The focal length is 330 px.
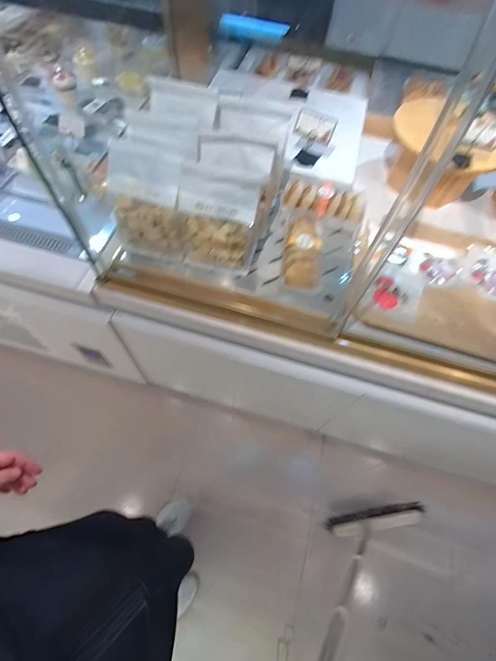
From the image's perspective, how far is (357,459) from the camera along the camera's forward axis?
1.244 meters

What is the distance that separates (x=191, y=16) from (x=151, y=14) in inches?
21.94

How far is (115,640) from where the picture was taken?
0.333 meters

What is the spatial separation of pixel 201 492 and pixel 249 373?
44.9 centimetres

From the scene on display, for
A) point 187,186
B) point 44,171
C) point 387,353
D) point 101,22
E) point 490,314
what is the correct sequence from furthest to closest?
1. point 101,22
2. point 44,171
3. point 490,314
4. point 387,353
5. point 187,186

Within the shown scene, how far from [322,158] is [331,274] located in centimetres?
32.0

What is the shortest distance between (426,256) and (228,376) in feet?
2.653

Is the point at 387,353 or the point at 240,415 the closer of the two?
the point at 387,353

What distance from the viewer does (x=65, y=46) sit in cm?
125.6

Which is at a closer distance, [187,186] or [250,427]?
[187,186]

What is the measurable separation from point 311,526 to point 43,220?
1.360 meters

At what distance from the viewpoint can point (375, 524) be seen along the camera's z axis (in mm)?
984

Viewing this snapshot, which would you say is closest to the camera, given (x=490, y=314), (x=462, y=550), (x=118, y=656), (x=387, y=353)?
(x=118, y=656)

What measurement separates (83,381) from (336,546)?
112.9cm

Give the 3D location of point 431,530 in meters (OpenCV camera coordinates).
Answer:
(0.630, 0.688, 1.131)

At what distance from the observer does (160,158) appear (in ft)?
1.826

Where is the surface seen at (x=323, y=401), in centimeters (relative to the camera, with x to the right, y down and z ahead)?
(29.0, 27.5, 127.4)

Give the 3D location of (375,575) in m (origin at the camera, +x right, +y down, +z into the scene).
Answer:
(0.440, 0.845, 1.137)

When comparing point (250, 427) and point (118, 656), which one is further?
point (250, 427)

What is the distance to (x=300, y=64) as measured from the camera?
0.861 metres

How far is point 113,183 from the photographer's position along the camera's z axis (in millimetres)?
597

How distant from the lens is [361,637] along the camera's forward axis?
3.409 ft

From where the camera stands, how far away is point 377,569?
3.765 ft
